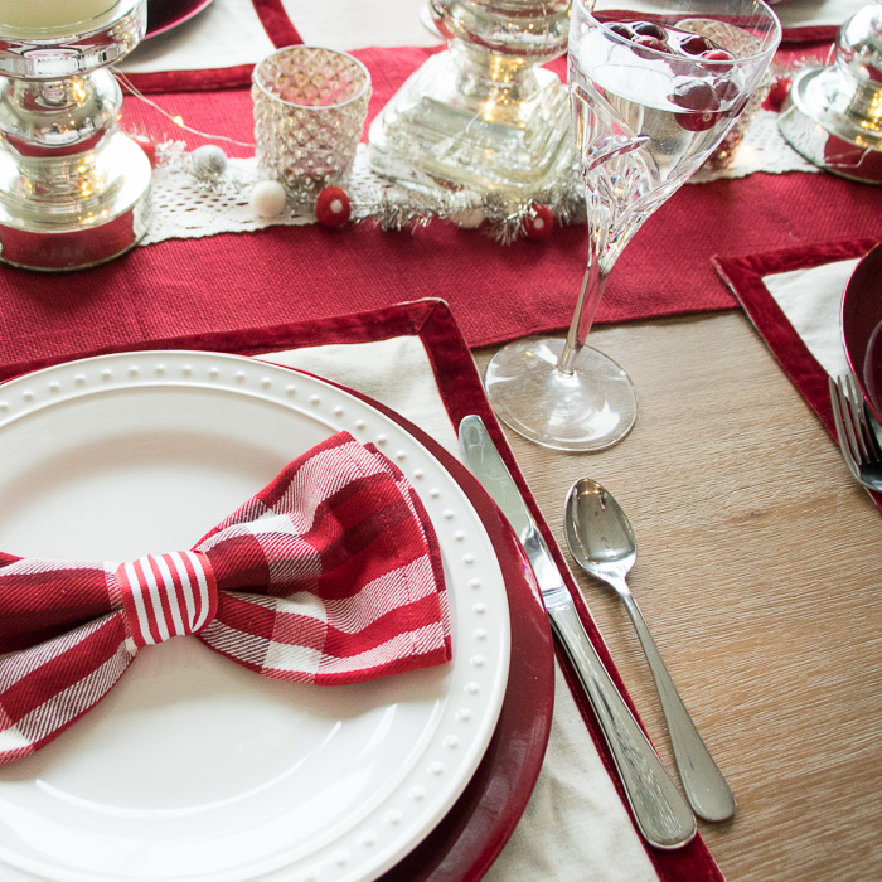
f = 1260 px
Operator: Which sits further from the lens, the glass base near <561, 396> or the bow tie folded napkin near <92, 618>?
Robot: I think the glass base.
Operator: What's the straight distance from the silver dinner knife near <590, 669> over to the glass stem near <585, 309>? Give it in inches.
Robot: approx 7.5 in
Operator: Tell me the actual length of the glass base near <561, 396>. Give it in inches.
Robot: Somewhere around 3.1 in.
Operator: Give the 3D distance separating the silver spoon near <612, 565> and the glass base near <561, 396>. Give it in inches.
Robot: Close to 4.3 in.
